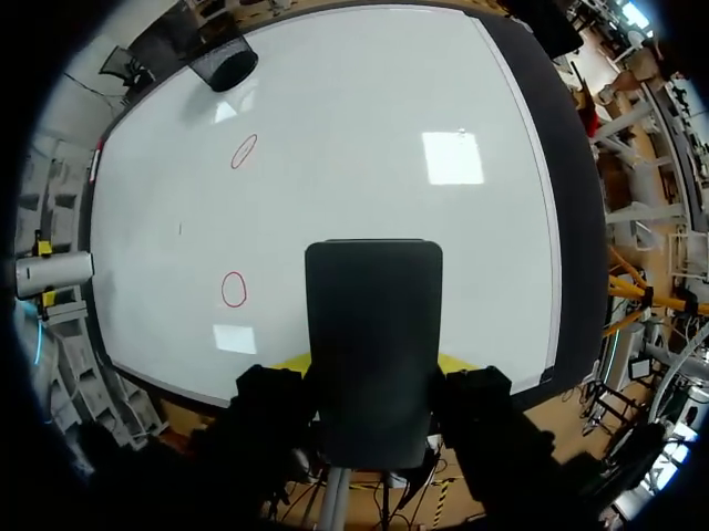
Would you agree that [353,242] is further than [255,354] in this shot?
No

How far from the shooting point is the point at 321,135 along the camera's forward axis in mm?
208

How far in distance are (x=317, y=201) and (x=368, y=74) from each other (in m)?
0.168

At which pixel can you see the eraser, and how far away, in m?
(373, 321), 0.081 m

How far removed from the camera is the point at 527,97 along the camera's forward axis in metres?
0.194

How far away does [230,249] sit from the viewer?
0.219m

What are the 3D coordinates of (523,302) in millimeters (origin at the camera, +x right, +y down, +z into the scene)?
(167, 39, 210)

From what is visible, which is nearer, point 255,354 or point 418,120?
point 418,120

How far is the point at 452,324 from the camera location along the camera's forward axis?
0.215m

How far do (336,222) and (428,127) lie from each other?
137mm

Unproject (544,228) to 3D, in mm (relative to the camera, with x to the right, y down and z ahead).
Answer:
(196, -43, 204)

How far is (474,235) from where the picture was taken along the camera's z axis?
0.684 feet

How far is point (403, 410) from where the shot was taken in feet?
0.274

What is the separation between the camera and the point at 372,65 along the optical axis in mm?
201

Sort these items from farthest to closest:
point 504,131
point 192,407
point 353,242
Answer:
point 192,407 → point 504,131 → point 353,242

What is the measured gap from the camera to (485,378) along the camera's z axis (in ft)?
0.238

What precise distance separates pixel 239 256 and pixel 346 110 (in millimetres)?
191

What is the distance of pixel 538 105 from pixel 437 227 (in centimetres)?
24.7
